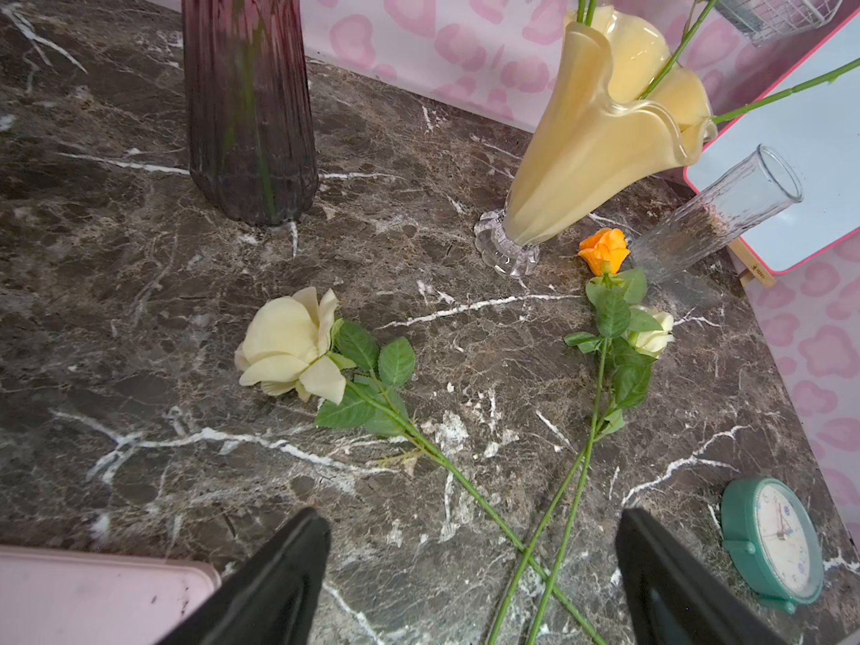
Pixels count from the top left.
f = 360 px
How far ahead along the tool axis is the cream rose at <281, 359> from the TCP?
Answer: Around 6.2 inches to go.
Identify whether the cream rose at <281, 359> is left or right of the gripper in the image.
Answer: Should be left.
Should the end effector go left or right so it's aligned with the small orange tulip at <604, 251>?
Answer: Right, as far as I can tell.
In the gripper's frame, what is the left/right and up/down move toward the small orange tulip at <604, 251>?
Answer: Move the gripper 6.9 inches to the right and 2.0 inches down.
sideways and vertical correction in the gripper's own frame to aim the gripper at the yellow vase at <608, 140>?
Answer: The alignment correction needed for the yellow vase at <608, 140> in the gripper's frame is 4.0 inches to the right and 3.1 inches up.
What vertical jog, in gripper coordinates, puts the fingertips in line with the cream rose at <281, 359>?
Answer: For the arm to point straight at the cream rose at <281, 359>, its up/down shift in the end effector's frame is 2.1 inches down.
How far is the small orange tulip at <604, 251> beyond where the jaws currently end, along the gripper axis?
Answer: Estimated 16.0 inches.
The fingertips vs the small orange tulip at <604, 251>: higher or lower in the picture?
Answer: The fingertips are lower in the picture.
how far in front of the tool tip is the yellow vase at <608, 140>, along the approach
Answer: I'd say 9.2 inches.
